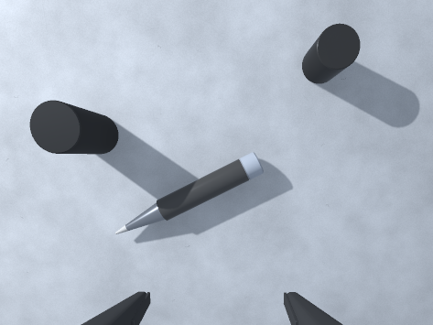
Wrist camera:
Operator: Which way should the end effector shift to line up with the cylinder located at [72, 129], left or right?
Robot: Left.
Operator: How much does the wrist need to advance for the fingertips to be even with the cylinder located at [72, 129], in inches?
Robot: About 1.5in.
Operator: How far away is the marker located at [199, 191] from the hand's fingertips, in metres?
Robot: About 0.090m.
